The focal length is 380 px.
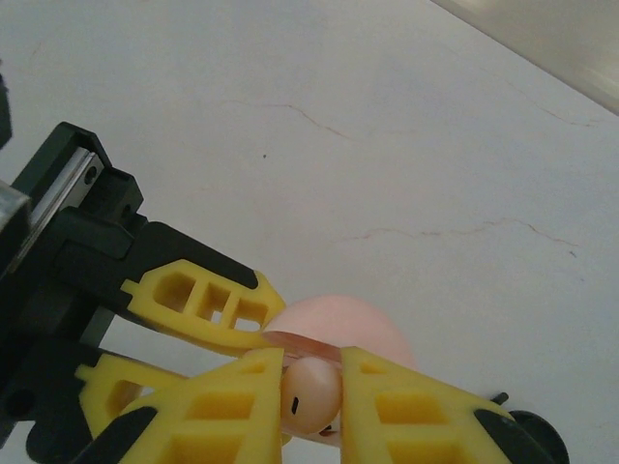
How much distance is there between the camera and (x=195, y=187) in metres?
0.315

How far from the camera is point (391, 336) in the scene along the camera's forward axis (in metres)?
0.106

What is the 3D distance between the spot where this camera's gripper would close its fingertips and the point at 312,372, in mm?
8

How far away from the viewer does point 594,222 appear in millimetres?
361

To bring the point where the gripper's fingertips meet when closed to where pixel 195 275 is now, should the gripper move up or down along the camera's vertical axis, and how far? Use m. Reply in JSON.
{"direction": "up", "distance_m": 0.021}

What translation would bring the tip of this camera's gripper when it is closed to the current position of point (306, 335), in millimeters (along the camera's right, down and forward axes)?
(-2, -7, 4)

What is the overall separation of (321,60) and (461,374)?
33.9 centimetres

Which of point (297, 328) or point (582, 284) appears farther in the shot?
point (582, 284)

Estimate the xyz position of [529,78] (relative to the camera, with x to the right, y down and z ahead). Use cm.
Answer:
(27.2, -18.5, 45.7)

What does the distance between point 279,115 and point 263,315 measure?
284 mm

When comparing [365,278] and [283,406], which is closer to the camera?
[283,406]

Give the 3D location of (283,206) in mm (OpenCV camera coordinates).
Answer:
(-19, -20, 319)

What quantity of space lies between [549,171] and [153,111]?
0.396m

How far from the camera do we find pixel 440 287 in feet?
0.998

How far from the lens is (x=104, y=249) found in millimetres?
108

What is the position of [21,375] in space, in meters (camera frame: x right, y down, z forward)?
(-0.073, 0.037, 0.096)

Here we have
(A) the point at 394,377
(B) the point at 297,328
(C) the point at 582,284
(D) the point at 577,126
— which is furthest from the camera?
(D) the point at 577,126

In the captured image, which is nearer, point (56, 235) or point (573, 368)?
point (56, 235)

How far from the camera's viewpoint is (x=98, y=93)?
1.142 ft

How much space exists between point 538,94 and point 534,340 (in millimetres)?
305

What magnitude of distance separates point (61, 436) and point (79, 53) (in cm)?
39.0

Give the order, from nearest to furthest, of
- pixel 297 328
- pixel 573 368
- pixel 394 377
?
1. pixel 394 377
2. pixel 297 328
3. pixel 573 368

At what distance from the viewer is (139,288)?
0.108 m

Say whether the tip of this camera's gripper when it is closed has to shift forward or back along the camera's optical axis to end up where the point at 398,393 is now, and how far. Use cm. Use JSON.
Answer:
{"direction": "back", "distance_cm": 2.4}

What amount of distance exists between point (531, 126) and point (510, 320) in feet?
0.777

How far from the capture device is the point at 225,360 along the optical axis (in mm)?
254

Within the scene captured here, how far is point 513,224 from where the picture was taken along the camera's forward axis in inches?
13.62
